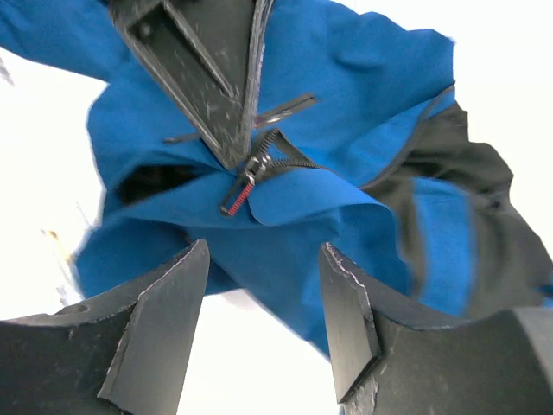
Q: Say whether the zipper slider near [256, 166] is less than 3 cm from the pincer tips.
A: No.
